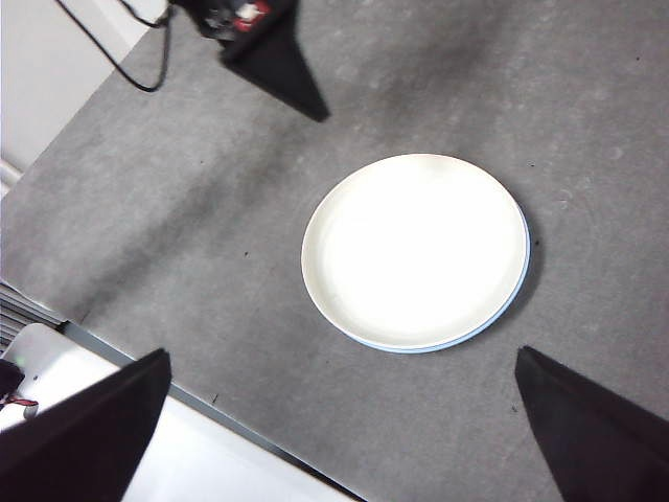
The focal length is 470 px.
1. Say the depth of the spot at (250, 119). Use cm. No need to be exact.
approx. 63 cm
2. Point to a white plate.
(415, 251)
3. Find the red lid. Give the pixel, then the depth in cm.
not found
4. Let me know the depth of the spot at (603, 26). Use cm. No need to be exact.
approx. 52 cm
